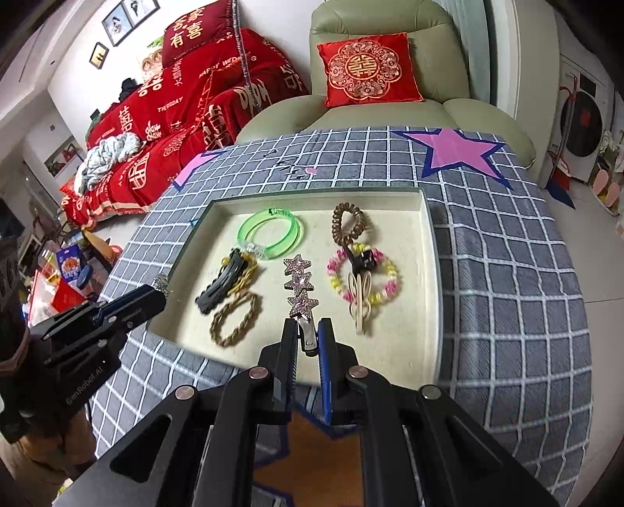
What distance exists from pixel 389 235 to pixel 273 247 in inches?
5.10

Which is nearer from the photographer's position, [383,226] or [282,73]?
[383,226]

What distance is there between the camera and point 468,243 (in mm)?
219

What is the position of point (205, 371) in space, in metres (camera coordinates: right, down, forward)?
(-0.103, 0.108, 0.215)

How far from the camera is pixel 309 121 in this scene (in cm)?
75.9

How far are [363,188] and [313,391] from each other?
218 mm

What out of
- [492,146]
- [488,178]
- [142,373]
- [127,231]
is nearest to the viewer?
[142,373]

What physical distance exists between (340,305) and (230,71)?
1.16 metres

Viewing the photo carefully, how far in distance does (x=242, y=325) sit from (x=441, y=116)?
2.801 feet

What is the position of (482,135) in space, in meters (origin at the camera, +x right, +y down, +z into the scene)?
(0.358, -0.264, 0.331)

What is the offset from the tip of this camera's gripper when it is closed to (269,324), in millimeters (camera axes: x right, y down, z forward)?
(-37, 20, 100)

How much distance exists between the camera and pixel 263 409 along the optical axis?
0.209 ft

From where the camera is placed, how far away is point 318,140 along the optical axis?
0.43 meters

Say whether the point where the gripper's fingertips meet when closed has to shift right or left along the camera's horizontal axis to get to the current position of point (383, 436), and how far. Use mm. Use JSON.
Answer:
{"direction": "right", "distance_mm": 19}

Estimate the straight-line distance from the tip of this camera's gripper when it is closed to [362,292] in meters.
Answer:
0.10

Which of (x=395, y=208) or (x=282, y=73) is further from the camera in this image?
(x=282, y=73)

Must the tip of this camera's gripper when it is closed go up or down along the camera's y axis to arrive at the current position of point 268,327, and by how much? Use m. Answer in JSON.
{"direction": "down", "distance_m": 0.023}

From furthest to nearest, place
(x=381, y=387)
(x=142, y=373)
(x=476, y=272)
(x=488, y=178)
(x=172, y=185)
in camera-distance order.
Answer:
(x=172, y=185) > (x=488, y=178) > (x=142, y=373) > (x=476, y=272) > (x=381, y=387)

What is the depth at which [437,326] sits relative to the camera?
159mm

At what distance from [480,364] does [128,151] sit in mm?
2246

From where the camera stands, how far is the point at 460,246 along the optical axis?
0.22 m

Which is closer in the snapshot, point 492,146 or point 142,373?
point 142,373

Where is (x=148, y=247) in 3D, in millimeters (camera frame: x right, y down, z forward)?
(-293, -35, 377)

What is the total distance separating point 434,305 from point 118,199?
1.97 meters

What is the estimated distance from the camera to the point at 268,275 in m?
0.26

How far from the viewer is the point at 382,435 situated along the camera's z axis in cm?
4.8

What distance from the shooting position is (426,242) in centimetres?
22.1
